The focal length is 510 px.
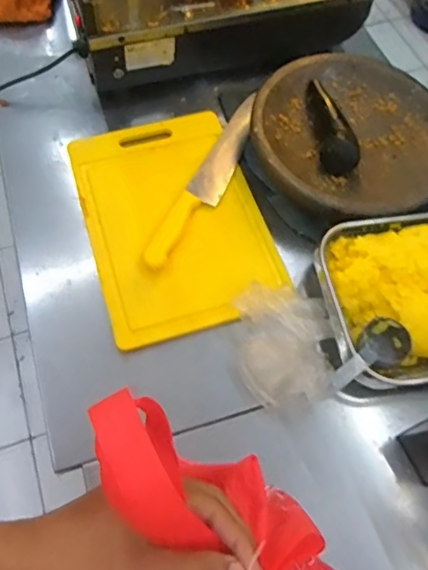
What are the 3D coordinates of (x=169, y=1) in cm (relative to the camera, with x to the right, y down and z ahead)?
(-6.8, -43.8, 74.2)

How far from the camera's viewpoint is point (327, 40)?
867 millimetres

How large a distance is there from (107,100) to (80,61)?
80mm

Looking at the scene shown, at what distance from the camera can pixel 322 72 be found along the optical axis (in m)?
0.799

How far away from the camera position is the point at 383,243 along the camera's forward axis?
26.70 inches

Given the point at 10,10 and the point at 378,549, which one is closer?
the point at 378,549

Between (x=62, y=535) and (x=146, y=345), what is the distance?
36.2cm

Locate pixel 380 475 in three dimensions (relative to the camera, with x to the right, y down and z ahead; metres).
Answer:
(0.193, 0.219, 0.647)

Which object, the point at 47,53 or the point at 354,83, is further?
the point at 47,53

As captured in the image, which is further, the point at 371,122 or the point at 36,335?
the point at 36,335

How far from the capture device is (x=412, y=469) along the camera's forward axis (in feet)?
2.104

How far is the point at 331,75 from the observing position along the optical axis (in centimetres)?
80.3

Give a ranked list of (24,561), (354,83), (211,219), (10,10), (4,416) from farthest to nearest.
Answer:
(4,416), (10,10), (354,83), (211,219), (24,561)

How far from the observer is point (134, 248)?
69.0cm

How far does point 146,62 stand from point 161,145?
0.142m

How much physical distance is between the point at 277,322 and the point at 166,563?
36.8cm

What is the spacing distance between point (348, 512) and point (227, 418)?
0.569 ft

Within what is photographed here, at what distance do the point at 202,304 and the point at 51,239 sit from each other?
1159 millimetres

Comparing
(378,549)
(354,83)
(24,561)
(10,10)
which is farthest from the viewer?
(10,10)

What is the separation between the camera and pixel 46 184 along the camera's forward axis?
172.8 centimetres

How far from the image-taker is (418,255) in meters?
0.671

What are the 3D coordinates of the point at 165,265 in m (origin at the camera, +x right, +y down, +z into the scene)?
(-0.066, -0.028, 0.694)

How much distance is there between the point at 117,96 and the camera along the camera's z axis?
0.840m
